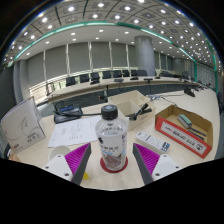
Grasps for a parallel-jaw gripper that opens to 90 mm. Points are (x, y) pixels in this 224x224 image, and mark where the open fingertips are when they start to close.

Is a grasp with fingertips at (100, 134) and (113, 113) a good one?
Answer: Yes

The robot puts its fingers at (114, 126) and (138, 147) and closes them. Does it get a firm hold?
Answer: No

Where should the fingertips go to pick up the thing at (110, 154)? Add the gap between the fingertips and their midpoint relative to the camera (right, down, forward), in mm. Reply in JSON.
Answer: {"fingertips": [[92, 118], [133, 124]], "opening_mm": 87, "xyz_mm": [-3, 20, 171]}

